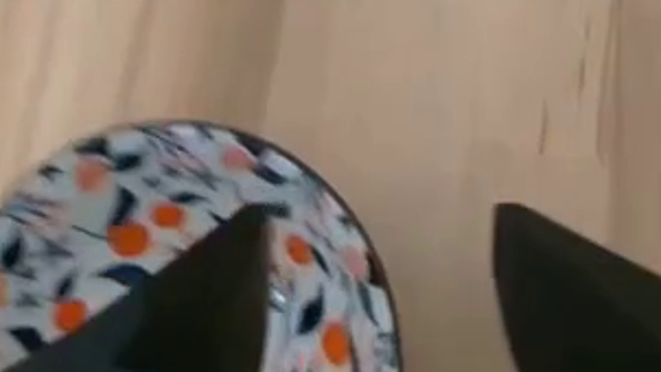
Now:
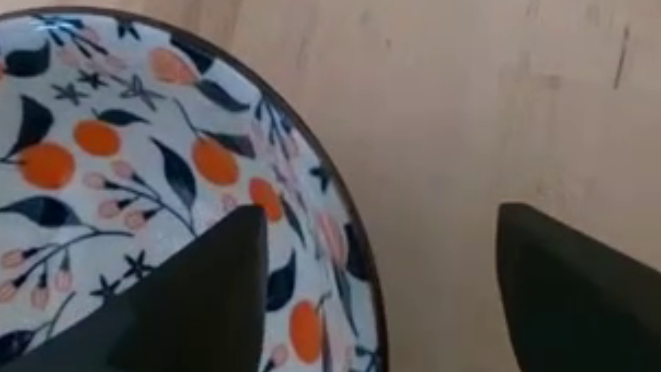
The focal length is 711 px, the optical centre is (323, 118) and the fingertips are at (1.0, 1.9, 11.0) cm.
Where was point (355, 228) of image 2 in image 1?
[372, 254]
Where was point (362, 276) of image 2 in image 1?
[378, 285]
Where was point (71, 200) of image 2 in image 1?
[145, 264]
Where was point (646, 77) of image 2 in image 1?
[562, 145]
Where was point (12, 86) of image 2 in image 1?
[113, 180]
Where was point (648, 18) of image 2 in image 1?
[559, 102]
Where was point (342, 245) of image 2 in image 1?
[362, 267]
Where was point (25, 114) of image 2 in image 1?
[119, 201]
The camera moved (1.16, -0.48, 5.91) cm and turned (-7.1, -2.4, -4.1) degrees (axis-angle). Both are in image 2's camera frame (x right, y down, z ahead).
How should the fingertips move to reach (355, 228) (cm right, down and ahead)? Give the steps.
Match in image 1: (372, 254)
Lens distortion: small
Without the rotation = (372, 254) rotated by (7.1, 2.4, 4.1) degrees = (394, 169)
Shift in y = 169 - 228 = -59 px
Pixels from centre = 169 - 118 = 51 px
Depth = (focal length * move down - pixels from centre * move ahead) / shift = (711 * (-0.48) - 51 * 5.91) / (-59) = (-341.28 - 301.41) / (-59) = -642.69 / (-59) = 10.9 cm
Right of the camera = (x - centre x) * depth / focal length = (355 - 323) * 10.9 / 711 = 0.5 cm
Down from the camera = (y - centre y) * depth / focal length = (228 - 118) * 10.9 / 711 = 1.7 cm
Offset = (right, down, depth) - fingertips = (0.5, 1.7, 10.9) - (1.0, 1.9, 11.0) = (-0.5, -0.2, -0.1) cm
If I closed now, would that point be between the fingertips? yes
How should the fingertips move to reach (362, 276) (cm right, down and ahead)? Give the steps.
Match in image 1: (378, 285)
Lens distortion: small
Without the rotation = (378, 285) rotated by (7.1, 2.4, 4.1) degrees = (398, 199)
Shift in y = 199 - 276 = -77 px
Pixels from centre = 199 - 118 = 81 px
Depth = (focal length * move down - pixels from centre * move ahead) / shift = (711 * (-0.48) - 81 * 5.91) / (-77) = (-341.28 - 478.71) / (-77) = -819.99 / (-77) = 10.6 cm
Right of the camera = (x - centre x) * depth / focal length = (362 - 323) * 10.6 / 711 = 0.6 cm
Down from the camera = (y - centre y) * depth / focal length = (276 - 118) * 10.6 / 711 = 2.4 cm
Offset = (right, down, depth) - fingertips = (0.6, 2.4, 10.6) - (1.0, 1.9, 11.0) = (-0.4, 0.5, -0.4) cm
If I closed now, would that point be between the fingertips? yes
